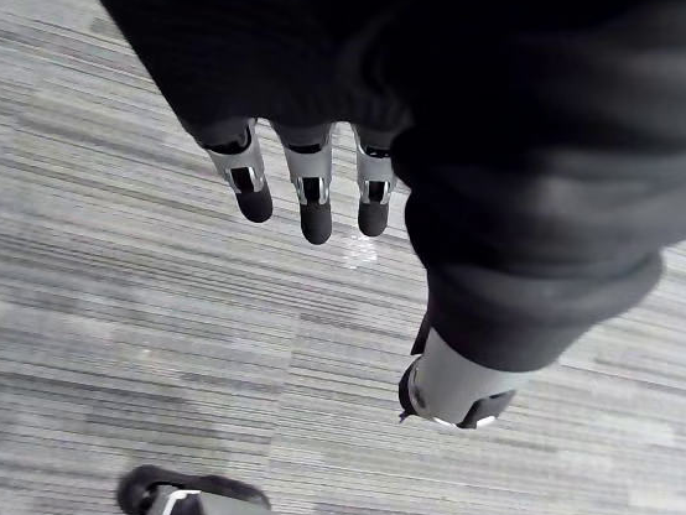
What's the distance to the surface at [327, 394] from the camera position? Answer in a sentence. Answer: In camera coordinates, the surface at [327, 394] has a depth of 54.6 cm.
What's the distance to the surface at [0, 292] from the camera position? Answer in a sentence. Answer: In camera coordinates, the surface at [0, 292] has a depth of 50.4 cm.
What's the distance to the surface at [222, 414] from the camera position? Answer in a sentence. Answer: In camera coordinates, the surface at [222, 414] has a depth of 51.7 cm.
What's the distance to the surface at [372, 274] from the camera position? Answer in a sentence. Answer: In camera coordinates, the surface at [372, 274] has a depth of 60.9 cm.
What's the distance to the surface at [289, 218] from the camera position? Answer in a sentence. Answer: In camera coordinates, the surface at [289, 218] has a depth of 60.7 cm.
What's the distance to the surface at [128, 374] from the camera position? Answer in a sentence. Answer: In camera coordinates, the surface at [128, 374] has a depth of 50.8 cm.
